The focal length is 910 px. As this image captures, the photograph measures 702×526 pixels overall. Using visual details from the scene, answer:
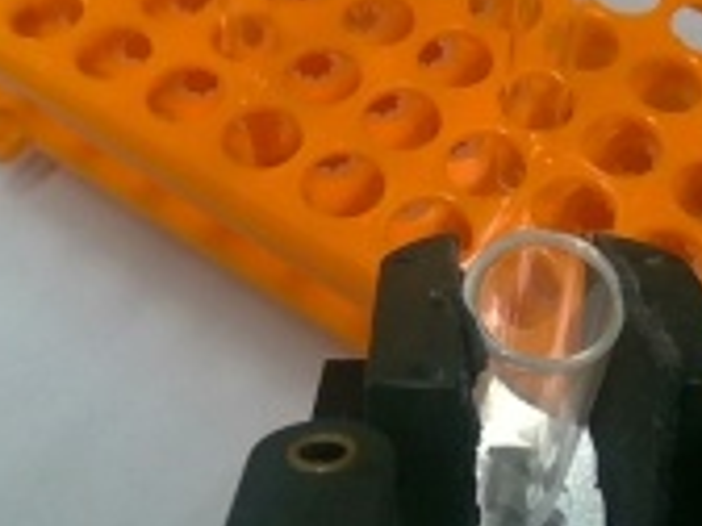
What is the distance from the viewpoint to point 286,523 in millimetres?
66

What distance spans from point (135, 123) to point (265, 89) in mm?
30

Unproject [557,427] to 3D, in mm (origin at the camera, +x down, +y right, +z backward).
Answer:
(17, 22, -93)

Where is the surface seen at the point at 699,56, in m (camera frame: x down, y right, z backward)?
(-0.050, 0.083, -0.212)

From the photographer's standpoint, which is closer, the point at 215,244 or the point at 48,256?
the point at 215,244

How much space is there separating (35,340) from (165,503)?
0.187 ft

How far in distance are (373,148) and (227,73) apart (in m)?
0.041

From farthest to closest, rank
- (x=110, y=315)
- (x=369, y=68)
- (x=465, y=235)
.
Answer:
(x=110, y=315)
(x=369, y=68)
(x=465, y=235)

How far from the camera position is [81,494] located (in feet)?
0.711

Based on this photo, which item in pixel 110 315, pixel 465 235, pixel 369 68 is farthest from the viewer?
pixel 110 315

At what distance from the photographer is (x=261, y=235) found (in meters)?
0.201

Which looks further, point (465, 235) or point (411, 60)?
point (411, 60)

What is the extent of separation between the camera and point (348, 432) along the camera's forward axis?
0.076 metres

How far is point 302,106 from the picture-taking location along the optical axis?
21.0 cm

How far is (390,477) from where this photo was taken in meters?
0.071

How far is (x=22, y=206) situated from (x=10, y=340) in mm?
41

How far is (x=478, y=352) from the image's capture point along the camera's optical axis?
83 mm

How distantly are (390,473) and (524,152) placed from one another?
14.0 cm

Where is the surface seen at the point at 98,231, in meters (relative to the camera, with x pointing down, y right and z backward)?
(-0.008, -0.068, -0.254)

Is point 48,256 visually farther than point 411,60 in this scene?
Yes

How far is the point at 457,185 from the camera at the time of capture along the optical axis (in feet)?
0.649

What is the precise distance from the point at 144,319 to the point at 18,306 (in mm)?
33

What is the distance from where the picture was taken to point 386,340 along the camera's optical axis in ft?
0.280
